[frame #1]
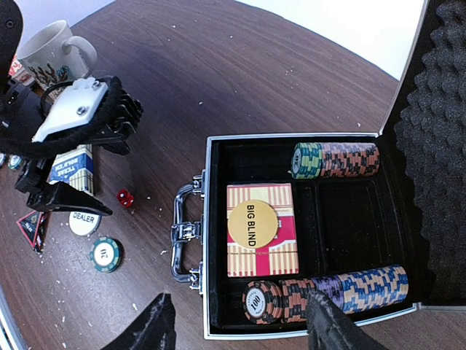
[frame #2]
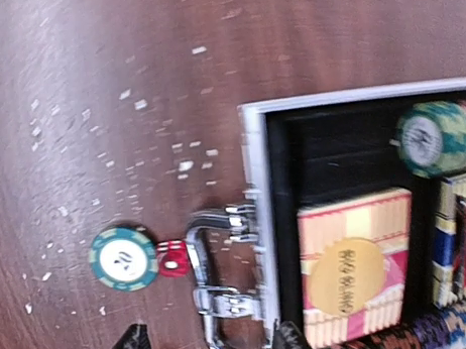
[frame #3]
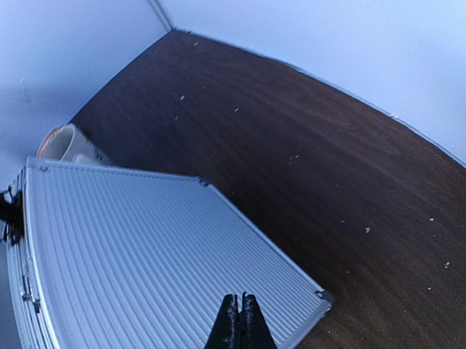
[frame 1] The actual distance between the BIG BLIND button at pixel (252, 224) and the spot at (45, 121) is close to 19.8 centimetres.
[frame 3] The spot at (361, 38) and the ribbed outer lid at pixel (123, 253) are 35.1 centimetres apart.
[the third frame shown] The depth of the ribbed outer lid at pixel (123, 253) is 14.4 centimetres.
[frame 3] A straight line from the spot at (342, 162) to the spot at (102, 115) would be 58.0 centimetres long.
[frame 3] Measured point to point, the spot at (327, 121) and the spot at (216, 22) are 37.3 centimetres apart.
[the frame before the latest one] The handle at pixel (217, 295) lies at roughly 18.0 centimetres from the camera.
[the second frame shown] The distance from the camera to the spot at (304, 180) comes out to 17.6 centimetres.
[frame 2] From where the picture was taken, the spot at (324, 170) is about 18.1 centimetres away.
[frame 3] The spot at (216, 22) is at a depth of 51.0 centimetres.
